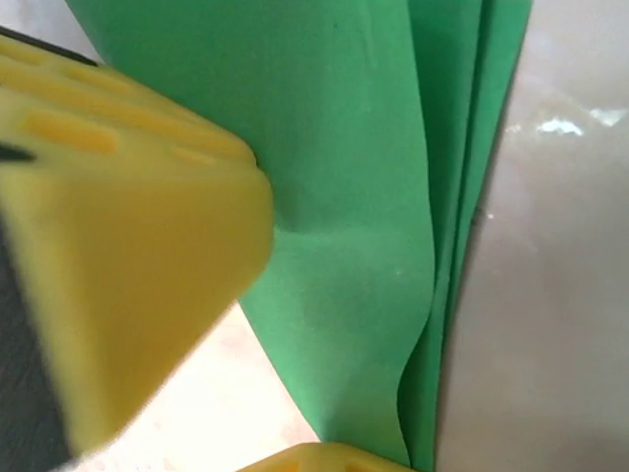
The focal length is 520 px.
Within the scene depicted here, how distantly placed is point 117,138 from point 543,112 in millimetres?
48

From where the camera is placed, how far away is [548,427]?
2.41 inches

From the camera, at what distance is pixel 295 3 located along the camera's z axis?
7.3cm

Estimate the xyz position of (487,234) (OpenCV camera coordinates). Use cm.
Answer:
(2.1, 0.0, 6.2)

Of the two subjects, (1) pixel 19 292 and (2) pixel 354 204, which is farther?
(2) pixel 354 204

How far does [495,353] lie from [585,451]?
0.049 feet

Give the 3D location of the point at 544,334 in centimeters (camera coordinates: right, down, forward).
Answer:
(2.7, 1.2, 6.0)

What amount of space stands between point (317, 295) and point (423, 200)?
26 millimetres

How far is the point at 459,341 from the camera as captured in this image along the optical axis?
0.222 ft

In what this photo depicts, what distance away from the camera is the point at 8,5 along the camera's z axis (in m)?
0.144

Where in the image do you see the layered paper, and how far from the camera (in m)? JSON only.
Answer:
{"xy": [336, 147], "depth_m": 0.074}

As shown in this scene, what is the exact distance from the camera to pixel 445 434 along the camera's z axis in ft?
0.237

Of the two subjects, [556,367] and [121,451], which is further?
[121,451]

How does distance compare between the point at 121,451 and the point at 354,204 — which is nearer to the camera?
the point at 354,204

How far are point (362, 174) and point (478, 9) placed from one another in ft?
0.079

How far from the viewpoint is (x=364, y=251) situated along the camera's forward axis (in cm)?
7.5

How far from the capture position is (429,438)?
7.4cm

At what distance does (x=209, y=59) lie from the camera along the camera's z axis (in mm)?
87
